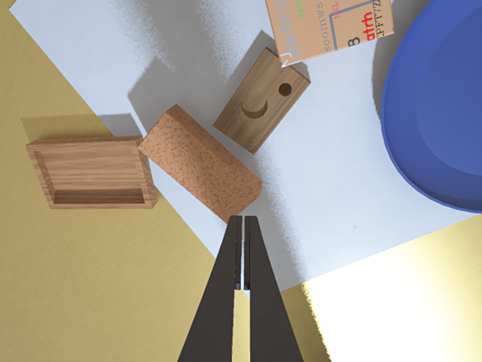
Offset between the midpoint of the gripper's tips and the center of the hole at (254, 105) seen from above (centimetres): 1.7
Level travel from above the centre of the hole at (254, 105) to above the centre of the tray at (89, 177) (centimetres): 15.8
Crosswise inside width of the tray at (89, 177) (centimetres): 5.3
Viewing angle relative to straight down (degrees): 28
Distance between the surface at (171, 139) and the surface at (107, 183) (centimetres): 9.1
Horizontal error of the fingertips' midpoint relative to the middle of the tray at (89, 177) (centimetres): 16.2
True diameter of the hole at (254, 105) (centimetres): 2.0
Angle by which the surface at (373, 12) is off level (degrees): 0
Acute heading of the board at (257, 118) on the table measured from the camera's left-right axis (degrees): 55
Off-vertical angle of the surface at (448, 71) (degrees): 90
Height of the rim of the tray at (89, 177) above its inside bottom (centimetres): 0.8
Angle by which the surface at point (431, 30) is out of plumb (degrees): 69
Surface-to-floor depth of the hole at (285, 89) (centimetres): 0.7
